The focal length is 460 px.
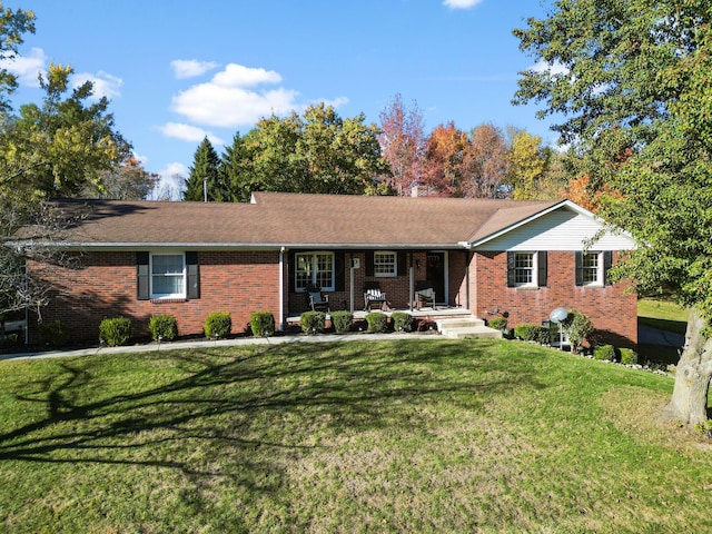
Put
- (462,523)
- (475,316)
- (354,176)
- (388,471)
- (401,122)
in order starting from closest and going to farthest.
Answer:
(462,523) → (388,471) → (475,316) → (354,176) → (401,122)

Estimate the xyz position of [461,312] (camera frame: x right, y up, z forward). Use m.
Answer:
(3.66, -1.57, 15.93)

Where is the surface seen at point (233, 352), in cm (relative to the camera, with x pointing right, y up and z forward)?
(-306, -212, 1141)

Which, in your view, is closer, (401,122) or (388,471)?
(388,471)

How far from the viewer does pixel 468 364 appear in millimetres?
10852

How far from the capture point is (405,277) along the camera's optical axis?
55.8 feet

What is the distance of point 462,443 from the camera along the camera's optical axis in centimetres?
723

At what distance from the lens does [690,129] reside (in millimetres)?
6824

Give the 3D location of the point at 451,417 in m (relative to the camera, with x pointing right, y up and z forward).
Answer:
(1.68, -2.66, 8.07)

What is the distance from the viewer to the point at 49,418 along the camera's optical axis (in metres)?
7.77

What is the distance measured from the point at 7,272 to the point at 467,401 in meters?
10.9

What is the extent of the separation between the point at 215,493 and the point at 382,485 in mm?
2169

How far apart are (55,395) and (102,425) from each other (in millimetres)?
1882

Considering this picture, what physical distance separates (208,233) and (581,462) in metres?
11.5

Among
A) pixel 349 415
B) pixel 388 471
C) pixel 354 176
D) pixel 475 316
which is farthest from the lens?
pixel 354 176

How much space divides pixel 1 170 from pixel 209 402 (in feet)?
46.8

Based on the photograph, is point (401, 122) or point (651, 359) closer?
point (651, 359)

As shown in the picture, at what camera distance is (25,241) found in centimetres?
1114

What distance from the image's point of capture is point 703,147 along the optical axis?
7266mm

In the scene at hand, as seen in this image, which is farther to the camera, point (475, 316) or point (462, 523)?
point (475, 316)

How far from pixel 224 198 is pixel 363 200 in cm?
2463

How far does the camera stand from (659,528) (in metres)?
5.36

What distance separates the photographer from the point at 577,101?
44.2ft
